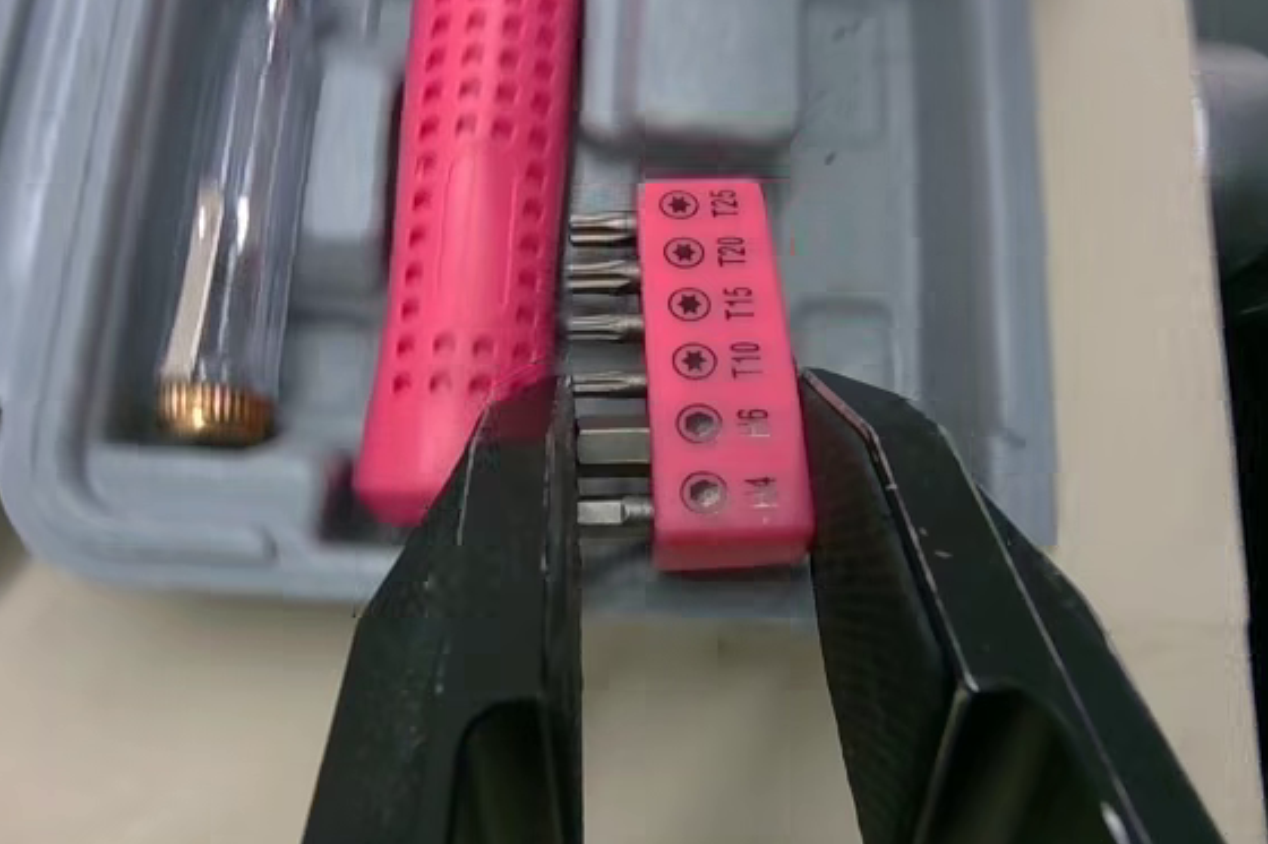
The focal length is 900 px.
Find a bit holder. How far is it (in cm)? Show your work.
Position in the image: (714, 317)
Edge pixels: (647, 376), (794, 370)
Size in the image = sqrt((794 - 647)**2 + (376 - 370)**2) = 147 px
True size ~ 1.5 cm
Depth = focal length * true size / size in the image = 900 * 1.5 / 147 = 9.2 cm
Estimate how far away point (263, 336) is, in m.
0.106
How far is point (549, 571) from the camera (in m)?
0.065
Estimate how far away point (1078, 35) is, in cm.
13.3
